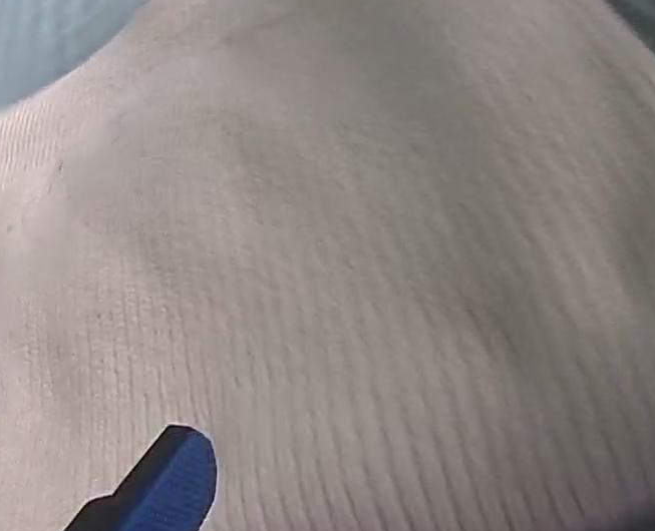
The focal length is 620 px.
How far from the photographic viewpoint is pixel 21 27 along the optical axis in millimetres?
414

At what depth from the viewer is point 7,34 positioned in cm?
42.5

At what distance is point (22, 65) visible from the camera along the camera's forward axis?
387 millimetres

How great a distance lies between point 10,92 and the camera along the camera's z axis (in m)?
0.38
